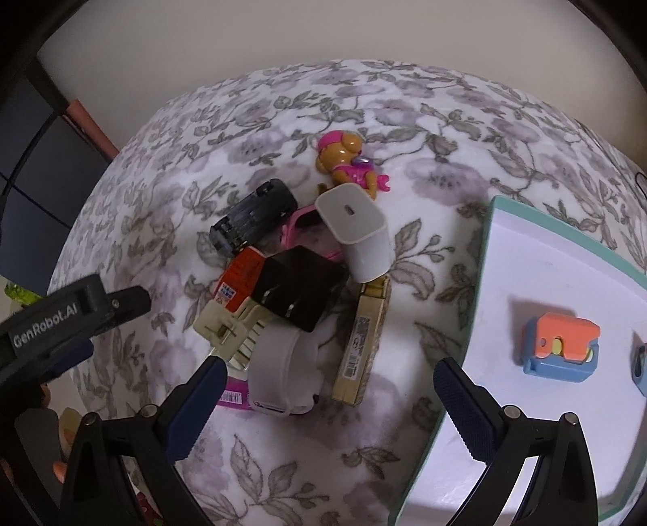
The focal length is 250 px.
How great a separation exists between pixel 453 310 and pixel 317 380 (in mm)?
101

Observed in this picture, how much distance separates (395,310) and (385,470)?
0.358 feet

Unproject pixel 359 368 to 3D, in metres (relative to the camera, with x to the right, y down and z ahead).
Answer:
(0.018, 0.047, 0.134)

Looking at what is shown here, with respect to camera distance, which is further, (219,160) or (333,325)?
(219,160)

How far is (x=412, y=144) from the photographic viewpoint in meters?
0.205

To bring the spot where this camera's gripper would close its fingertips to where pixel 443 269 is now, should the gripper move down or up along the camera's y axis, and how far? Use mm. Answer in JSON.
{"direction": "up", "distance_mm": 48}

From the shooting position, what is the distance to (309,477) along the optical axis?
0.131 meters

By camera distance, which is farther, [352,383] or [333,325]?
[333,325]

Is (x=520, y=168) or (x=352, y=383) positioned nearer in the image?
(x=352, y=383)

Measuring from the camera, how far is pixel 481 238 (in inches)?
6.43

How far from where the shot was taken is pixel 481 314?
14.4cm

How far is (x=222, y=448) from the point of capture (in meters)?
0.148

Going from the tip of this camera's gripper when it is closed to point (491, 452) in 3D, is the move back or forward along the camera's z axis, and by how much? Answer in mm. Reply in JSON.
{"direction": "back", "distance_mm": 77}

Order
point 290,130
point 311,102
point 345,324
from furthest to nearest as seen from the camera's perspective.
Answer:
point 311,102 → point 290,130 → point 345,324

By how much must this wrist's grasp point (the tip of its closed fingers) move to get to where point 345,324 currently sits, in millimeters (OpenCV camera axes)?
(10, -10, 36)

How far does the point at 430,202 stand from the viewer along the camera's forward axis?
182 mm

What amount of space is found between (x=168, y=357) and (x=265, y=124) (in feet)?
0.975

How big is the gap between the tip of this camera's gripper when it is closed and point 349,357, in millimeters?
15

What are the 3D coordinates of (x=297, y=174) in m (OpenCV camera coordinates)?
(-0.029, -0.105, 0.222)

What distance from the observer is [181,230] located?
0.233m

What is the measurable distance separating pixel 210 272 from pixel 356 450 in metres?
0.184

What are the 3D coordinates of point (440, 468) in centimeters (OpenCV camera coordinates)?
(7.2, 11.8, 11.5)

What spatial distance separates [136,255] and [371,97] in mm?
359

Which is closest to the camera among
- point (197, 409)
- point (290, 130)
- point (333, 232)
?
point (197, 409)

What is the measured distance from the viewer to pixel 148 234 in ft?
0.816

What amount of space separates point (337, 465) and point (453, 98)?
0.404 meters

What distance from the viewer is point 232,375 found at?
0.549 ft
